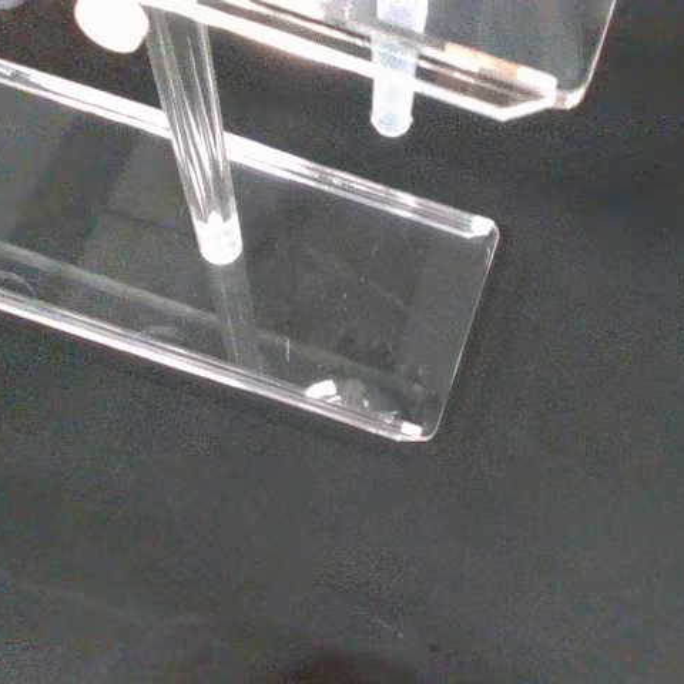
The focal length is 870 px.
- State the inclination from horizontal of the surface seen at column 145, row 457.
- 0°
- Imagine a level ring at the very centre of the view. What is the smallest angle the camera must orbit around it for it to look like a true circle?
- 22°
